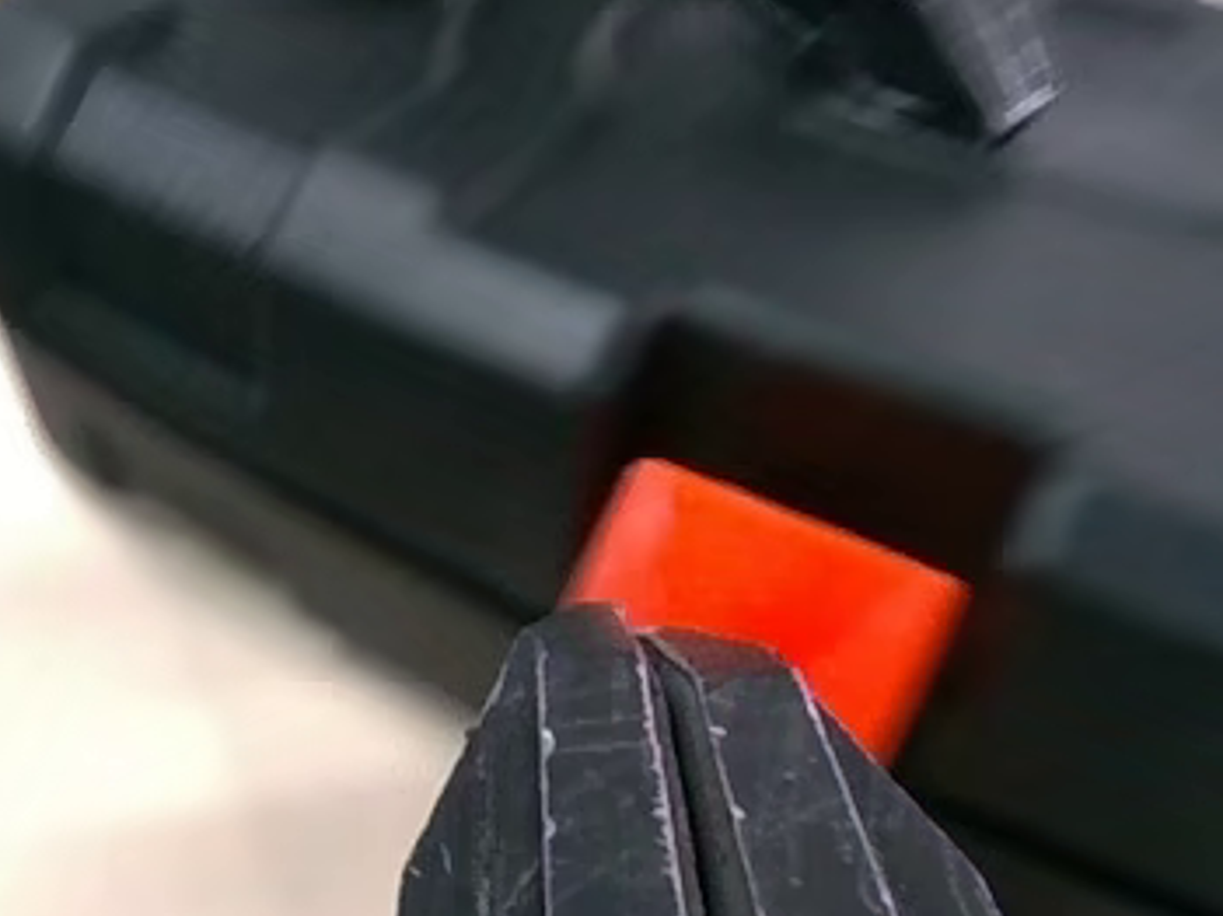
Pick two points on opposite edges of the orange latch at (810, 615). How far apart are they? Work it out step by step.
Physical size ≈ 3.7 cm
Opposite edges: (602, 512), (934, 677)
Size in the image = √((934 - 602)² + (677 - 512)²) = 371 px
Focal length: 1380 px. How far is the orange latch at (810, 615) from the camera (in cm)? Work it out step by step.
Depth = focal length · physical size / size in the image = 1380 · 3.7 / 371 = 13.8 cm
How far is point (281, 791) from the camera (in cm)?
16.0
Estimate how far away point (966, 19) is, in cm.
14.7
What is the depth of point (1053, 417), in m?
0.123
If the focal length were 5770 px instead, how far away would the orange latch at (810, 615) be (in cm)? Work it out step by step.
Depth = focal length · physical size / size in the image = 5770 · 3.7 / 371 = 57.5 cm
